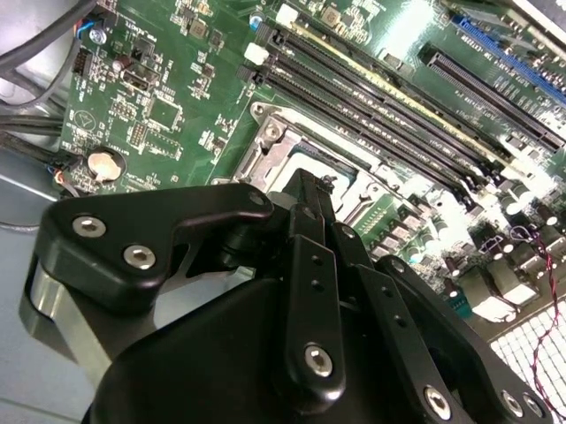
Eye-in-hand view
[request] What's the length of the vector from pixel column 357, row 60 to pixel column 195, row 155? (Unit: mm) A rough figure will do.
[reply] Roughly 109mm.
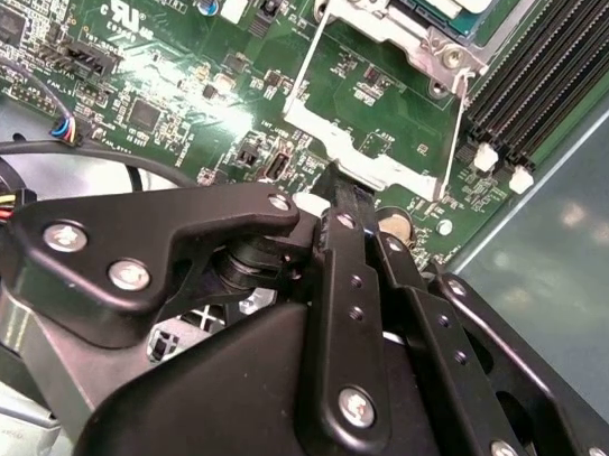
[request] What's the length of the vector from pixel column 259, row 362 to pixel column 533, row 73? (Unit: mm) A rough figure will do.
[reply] Roughly 166mm.
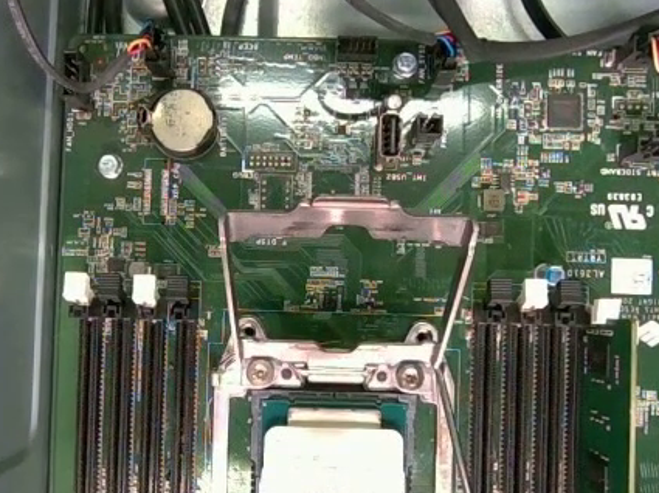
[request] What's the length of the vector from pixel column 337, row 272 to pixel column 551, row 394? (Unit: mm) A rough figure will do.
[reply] Roughly 77mm.
